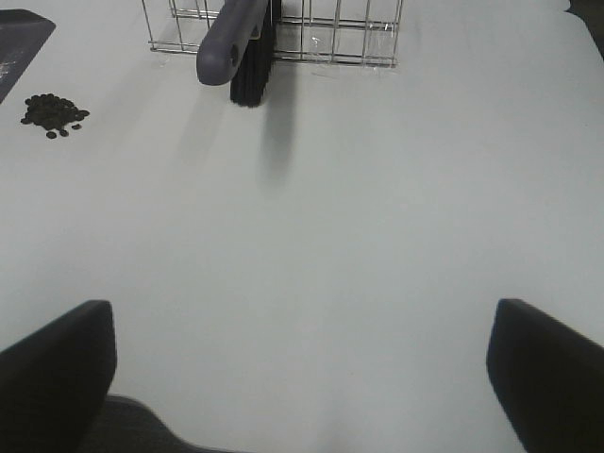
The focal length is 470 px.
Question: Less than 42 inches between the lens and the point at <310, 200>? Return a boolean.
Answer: true

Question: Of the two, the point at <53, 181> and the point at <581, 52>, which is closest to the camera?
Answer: the point at <53, 181>

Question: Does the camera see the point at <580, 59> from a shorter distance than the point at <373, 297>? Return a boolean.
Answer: false

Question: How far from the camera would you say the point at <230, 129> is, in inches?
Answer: 19.7 inches

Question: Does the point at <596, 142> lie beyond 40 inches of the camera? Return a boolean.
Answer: false

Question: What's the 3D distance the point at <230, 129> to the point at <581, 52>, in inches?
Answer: 17.4 inches

